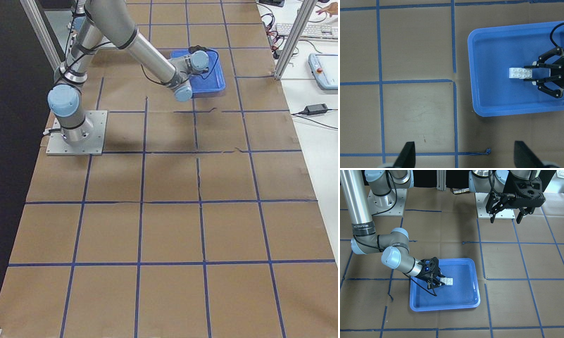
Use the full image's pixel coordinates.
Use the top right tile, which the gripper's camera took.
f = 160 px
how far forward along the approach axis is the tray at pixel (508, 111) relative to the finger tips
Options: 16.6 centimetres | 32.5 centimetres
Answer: 32.5 centimetres
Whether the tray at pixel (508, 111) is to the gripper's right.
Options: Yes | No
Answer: Yes
